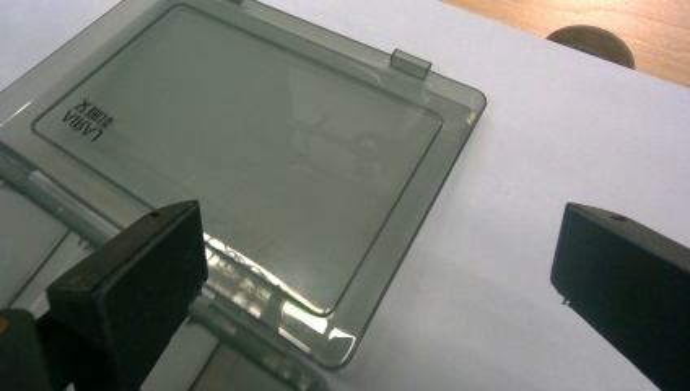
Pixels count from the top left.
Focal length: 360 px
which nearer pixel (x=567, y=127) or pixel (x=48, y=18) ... pixel (x=567, y=127)
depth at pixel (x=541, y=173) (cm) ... 16.2
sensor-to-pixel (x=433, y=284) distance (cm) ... 15.1
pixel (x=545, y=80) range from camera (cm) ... 17.6
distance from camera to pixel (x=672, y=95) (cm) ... 16.7
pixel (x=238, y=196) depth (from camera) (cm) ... 17.1
